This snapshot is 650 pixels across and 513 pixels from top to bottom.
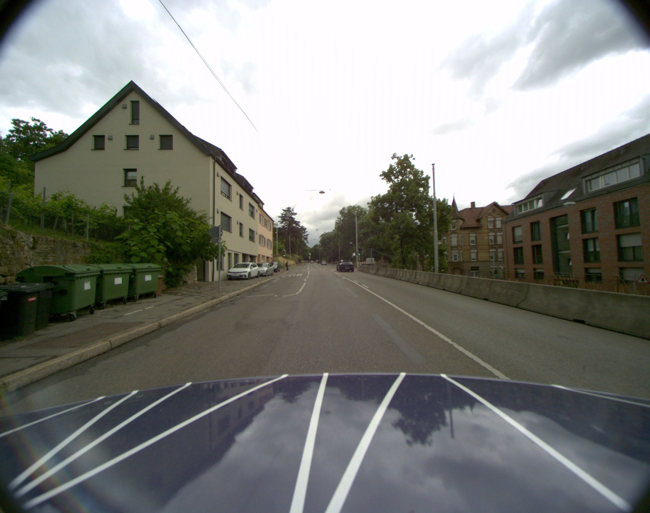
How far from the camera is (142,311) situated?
7496 mm

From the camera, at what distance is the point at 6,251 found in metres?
5.74

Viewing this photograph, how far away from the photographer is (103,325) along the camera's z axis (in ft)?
19.8

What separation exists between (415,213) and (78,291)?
2334cm

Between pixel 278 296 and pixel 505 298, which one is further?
pixel 278 296

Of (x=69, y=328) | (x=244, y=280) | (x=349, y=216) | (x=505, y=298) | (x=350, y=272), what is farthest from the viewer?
(x=349, y=216)

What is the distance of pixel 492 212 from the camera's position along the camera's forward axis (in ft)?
146

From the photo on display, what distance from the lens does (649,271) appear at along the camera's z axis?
1718 centimetres

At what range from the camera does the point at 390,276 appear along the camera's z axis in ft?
65.1

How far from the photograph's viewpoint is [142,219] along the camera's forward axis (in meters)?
10.9

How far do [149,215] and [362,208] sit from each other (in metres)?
46.7

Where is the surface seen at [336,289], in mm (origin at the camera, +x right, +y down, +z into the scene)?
(502, 1536, 11370)

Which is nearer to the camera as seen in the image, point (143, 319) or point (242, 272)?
point (143, 319)

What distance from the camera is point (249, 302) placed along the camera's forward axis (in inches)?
381

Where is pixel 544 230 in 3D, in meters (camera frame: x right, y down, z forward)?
(24.71, -3.25, 25.81)

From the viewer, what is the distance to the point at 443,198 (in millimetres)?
23907

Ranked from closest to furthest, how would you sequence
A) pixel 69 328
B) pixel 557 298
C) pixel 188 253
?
pixel 69 328 → pixel 557 298 → pixel 188 253

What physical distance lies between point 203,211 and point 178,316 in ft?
38.1

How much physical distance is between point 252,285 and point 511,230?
3418 centimetres

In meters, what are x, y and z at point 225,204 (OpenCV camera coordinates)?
(-8.42, -4.52, 19.03)

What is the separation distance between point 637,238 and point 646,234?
2.85 ft

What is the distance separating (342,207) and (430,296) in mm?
48130
